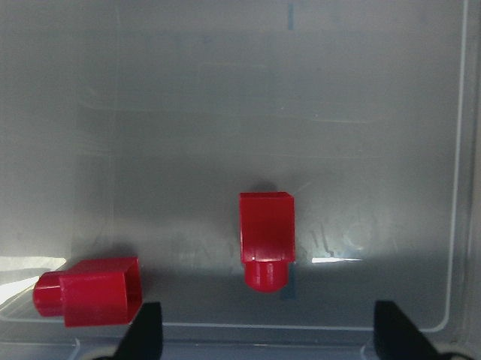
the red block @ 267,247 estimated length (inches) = 2.3
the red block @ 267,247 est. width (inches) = 1.2
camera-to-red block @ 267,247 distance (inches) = 7.6
